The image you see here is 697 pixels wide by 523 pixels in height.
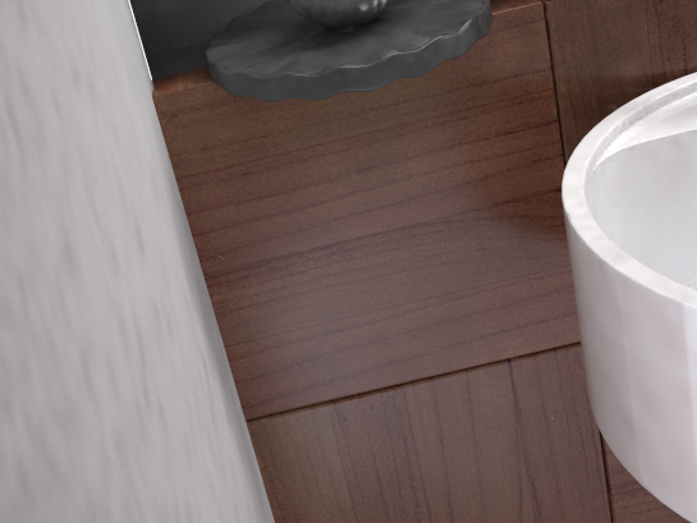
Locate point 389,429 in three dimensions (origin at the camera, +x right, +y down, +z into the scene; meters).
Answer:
(0.04, 0.15, 1.05)

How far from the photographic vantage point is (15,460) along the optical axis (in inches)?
12.5

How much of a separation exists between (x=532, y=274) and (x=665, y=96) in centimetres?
19

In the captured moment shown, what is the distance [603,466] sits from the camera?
3.60 ft

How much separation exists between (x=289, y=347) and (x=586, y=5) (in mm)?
376

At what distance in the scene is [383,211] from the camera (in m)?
0.94

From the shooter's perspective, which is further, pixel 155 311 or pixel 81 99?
pixel 155 311

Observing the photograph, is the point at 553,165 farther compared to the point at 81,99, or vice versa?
the point at 553,165

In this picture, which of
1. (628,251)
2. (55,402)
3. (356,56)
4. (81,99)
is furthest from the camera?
(628,251)

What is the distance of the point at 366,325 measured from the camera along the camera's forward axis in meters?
0.99

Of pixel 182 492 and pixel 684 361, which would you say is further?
pixel 684 361

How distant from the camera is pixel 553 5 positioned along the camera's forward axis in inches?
34.6

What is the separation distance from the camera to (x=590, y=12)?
88 cm

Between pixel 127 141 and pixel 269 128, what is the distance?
0.23m

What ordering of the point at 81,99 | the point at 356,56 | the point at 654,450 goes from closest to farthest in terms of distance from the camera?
the point at 81,99 < the point at 654,450 < the point at 356,56

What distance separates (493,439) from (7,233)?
766mm

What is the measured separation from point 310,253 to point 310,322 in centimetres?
7

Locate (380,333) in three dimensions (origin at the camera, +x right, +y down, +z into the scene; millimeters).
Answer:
(27, 62, 997)

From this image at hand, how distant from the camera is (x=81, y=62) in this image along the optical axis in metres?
0.58

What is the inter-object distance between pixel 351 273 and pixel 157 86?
0.74 feet

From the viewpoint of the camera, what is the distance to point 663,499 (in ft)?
2.46

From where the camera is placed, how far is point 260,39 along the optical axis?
86 cm

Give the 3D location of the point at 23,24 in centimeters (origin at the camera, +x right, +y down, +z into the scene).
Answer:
(-13, -10, 45)
